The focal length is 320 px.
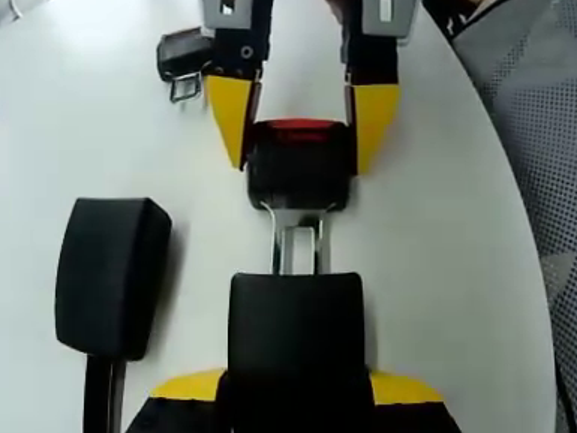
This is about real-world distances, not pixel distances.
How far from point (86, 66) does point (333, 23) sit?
0.800ft

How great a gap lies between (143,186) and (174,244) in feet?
0.149

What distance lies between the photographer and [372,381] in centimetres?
9.1

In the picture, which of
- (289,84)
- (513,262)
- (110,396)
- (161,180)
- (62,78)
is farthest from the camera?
(62,78)

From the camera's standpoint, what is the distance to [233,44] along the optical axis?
12.5 centimetres

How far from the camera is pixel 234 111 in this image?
0.141 m

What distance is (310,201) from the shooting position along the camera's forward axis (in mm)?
147

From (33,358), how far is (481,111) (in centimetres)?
32.9

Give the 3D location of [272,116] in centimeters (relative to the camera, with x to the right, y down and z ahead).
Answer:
(-1.0, -6.1, 18.9)

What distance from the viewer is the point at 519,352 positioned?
0.381 feet

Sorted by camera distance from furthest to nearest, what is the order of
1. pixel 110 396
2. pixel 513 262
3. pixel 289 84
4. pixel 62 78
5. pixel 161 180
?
pixel 62 78, pixel 289 84, pixel 161 180, pixel 513 262, pixel 110 396

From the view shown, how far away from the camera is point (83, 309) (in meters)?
0.111

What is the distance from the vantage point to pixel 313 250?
0.482 ft

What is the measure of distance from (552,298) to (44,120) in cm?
40.2

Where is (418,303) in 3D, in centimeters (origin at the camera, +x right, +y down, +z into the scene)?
(5.9, 4.0, 13.3)

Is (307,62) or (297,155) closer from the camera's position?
(297,155)

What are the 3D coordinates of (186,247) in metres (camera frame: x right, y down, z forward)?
(-0.050, 0.016, 0.152)

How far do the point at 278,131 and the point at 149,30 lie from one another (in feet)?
0.764

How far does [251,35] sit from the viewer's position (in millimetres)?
124

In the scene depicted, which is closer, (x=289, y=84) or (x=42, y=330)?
(x=42, y=330)

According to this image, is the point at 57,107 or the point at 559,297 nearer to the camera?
the point at 559,297

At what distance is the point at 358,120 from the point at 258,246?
0.248 ft

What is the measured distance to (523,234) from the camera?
145 mm
